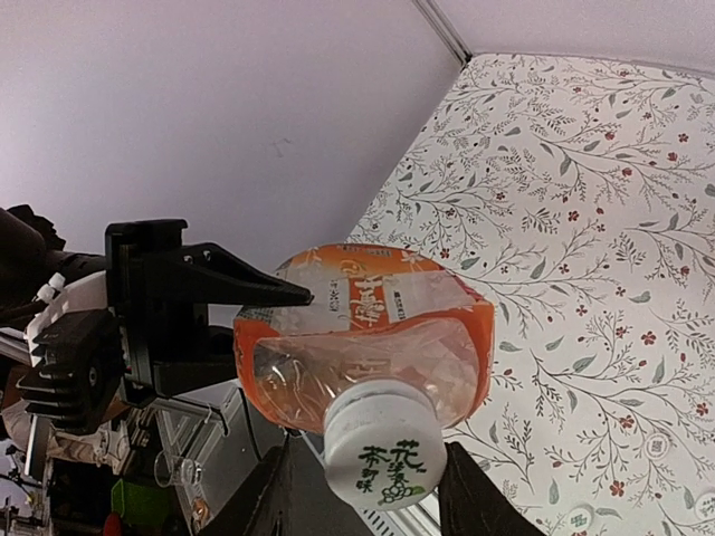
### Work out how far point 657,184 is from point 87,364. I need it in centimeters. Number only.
58.0

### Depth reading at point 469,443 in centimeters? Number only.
42.9

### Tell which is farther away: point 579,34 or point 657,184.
point 579,34

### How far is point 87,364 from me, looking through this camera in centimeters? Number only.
10.2

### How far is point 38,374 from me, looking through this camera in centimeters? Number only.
9.0

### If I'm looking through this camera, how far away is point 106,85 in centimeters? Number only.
46.8

